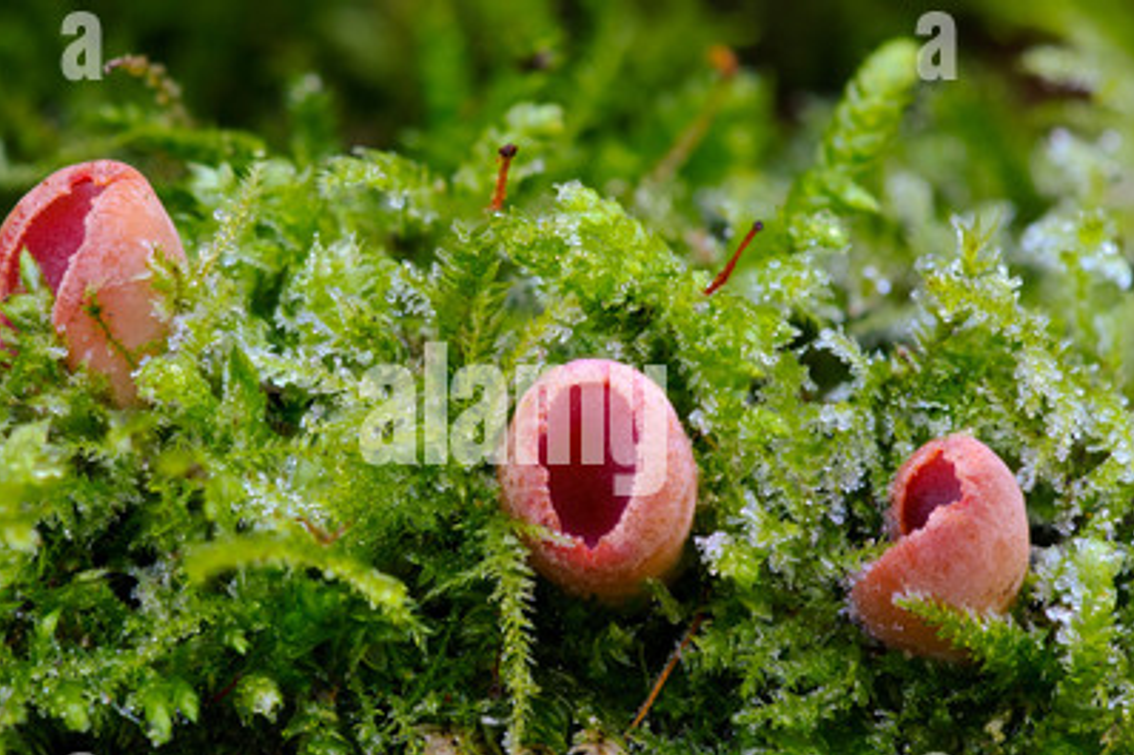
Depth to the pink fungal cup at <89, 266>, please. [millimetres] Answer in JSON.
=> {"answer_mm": 115}
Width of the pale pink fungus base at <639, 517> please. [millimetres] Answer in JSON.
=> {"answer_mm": 12}
